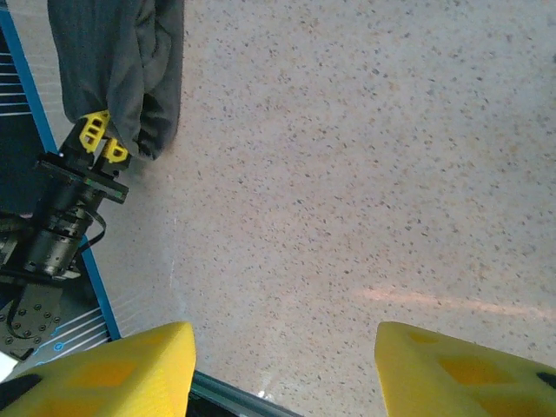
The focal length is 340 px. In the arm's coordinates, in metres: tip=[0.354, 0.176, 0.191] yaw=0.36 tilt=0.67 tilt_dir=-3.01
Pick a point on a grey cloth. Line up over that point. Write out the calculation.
Grey cloth: pixel (118, 47)
Going straight down, the gripper lands at: (447, 196)
Offset right in the picture ≈ -0.313 m
Offset up in the picture ≈ 0.118 m
Picture right, in the arm's axes = (cos(yaw), sin(yaw)) = (cos(0.36), sin(0.36)) = (0.936, 0.352)
Picture up, in the arm's axes = (-sin(yaw), cos(yaw)) = (-0.352, 0.936)
Move = offset right × picture right + offset up × picture up = -0.313 × (0.936, 0.352) + 0.118 × (-0.352, 0.936) = (-0.335, 0.000) m
New position = tip + move = (0.354, 0.176) + (-0.335, 0.000) = (0.019, 0.176) m
Distance to move = √((-0.335)² + 0.000²) = 0.335 m
Lined up already (within 0.02 m)? 0.335 ≥ 0.02, so no
